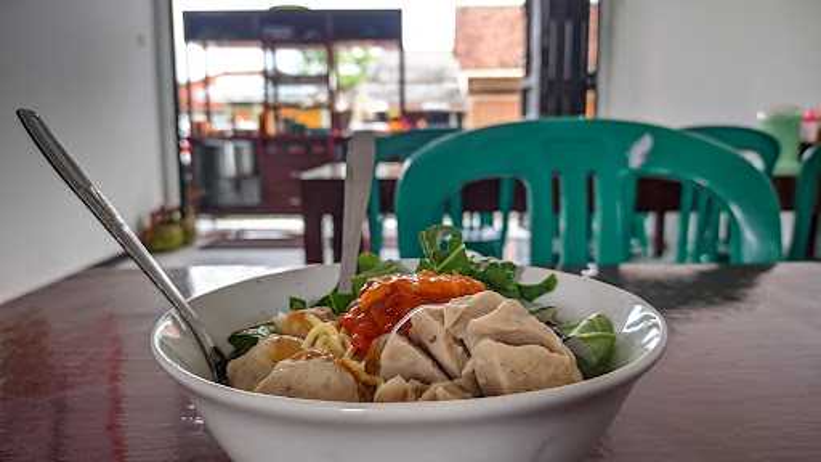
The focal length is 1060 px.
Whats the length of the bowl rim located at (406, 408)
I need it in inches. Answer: 5.8 inches
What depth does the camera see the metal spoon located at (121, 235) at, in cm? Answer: 39.8 centimetres
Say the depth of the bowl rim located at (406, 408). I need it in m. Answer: 0.321 metres
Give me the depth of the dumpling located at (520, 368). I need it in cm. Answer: 35.1 centimetres
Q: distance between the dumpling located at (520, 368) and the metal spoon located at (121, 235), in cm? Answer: 15.9 centimetres
